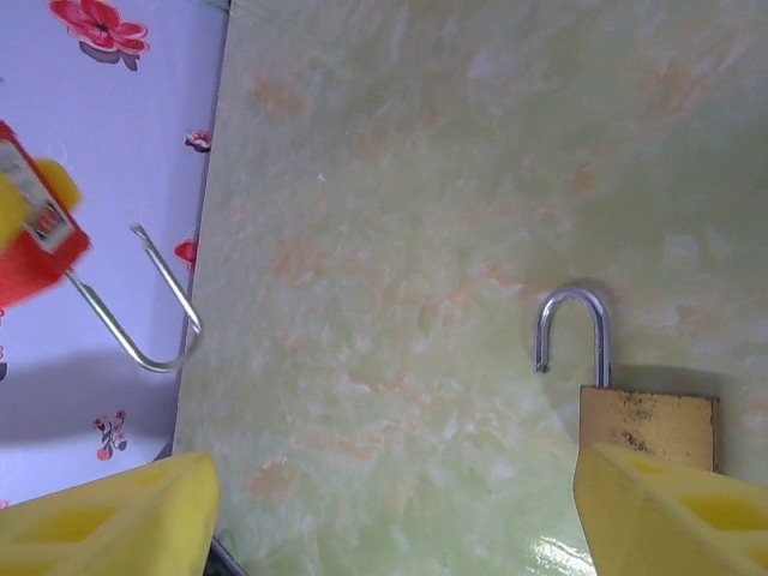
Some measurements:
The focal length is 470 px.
Measured left/right from the fingertips, the brass padlock at [670, 426] sits 3.9 inches right.
Along the tool axis, the brass padlock at [670, 426] sits beyond the tool tip by 2.3 inches.
